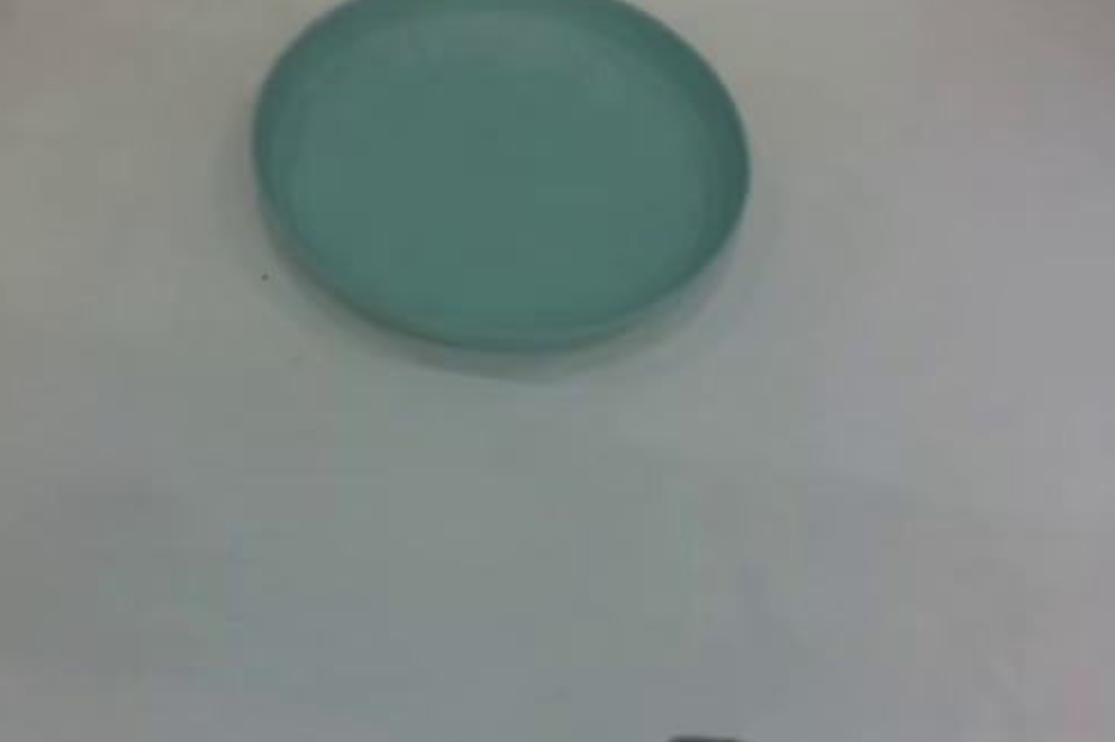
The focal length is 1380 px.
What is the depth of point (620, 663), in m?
0.479
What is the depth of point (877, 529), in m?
0.510
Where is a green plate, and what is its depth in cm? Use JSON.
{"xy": [504, 160], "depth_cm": 59.2}
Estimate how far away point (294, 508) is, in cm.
50.9
